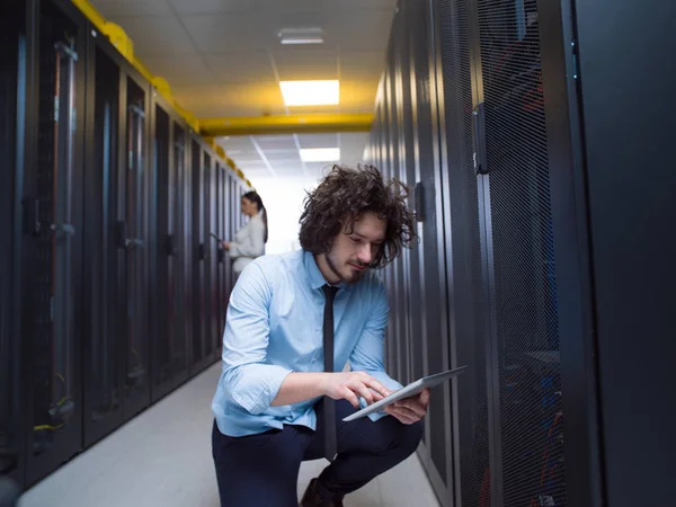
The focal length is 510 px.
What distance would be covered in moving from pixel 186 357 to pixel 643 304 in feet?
12.2

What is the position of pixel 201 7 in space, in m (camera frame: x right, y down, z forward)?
(-0.94, -1.68, 3.47)

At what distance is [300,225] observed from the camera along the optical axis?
144 centimetres

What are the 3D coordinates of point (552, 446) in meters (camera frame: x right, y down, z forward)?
(0.34, 0.31, 0.80)

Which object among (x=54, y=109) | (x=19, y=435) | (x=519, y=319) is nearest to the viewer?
(x=519, y=319)

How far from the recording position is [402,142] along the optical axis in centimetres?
230

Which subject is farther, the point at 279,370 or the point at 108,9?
the point at 108,9

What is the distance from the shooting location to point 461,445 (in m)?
1.36

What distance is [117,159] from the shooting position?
2.69m

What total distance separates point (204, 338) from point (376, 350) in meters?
3.38

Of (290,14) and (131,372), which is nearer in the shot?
(131,372)

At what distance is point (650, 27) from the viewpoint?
0.69 metres

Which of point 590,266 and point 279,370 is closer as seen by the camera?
point 590,266

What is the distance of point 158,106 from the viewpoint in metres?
3.35

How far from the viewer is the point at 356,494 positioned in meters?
1.81

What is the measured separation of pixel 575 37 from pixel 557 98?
0.08 m

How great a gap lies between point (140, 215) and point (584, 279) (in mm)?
2788

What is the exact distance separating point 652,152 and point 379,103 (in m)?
2.80

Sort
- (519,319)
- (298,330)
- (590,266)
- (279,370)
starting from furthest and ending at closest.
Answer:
(298,330)
(279,370)
(519,319)
(590,266)

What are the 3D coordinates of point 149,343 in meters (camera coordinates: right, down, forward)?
(-1.15, 0.55, 3.10)

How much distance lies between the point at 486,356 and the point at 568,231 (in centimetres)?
49

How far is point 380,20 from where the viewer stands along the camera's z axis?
3.74 m

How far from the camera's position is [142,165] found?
3.01m
